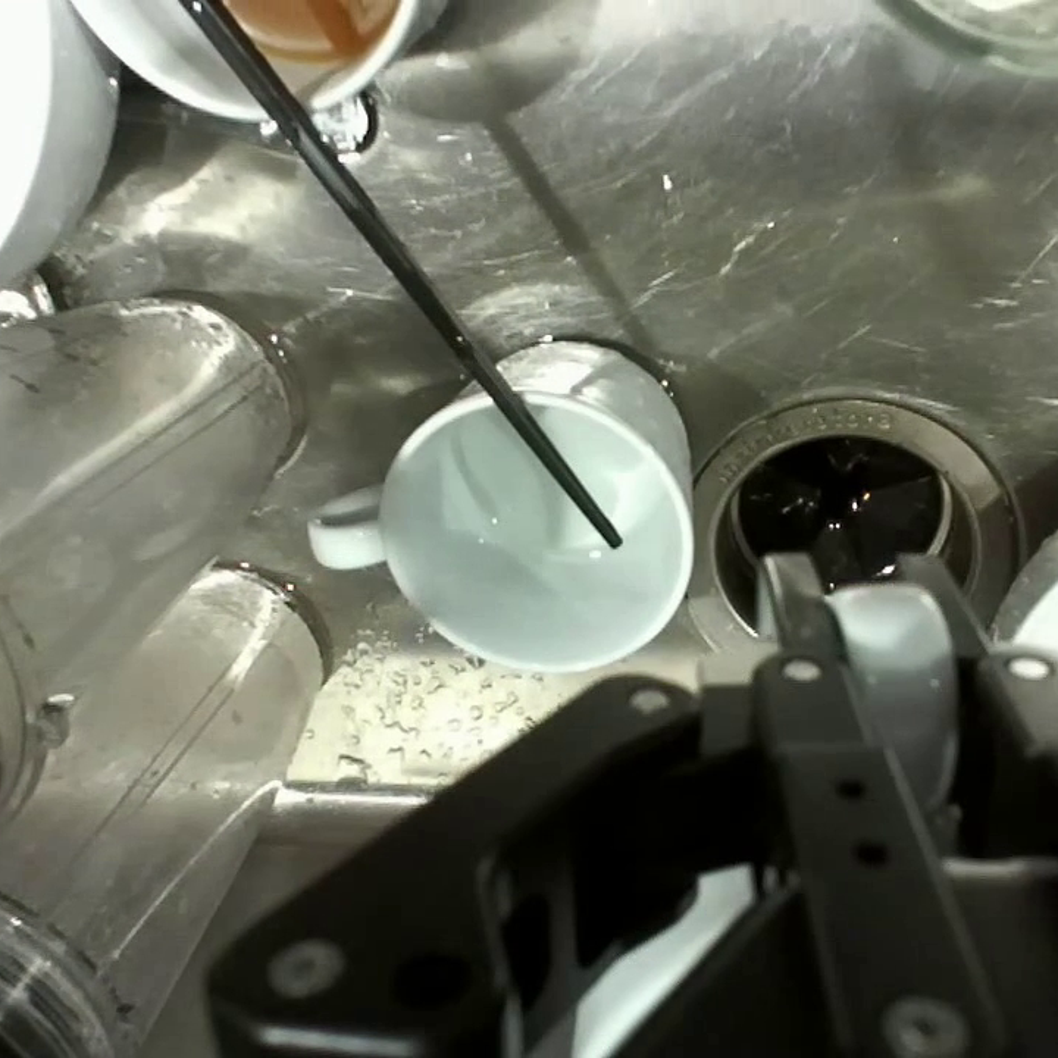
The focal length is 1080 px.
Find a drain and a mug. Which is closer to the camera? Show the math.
Drain: at (845, 482), depth ≈ 37.4 cm
Mug: at (551, 600), depth ≈ 31.6 cm
Compare the depths: 31.6 < 37.4
Closer: mug
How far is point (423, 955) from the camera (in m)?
0.086
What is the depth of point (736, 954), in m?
0.088
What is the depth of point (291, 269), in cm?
34.3
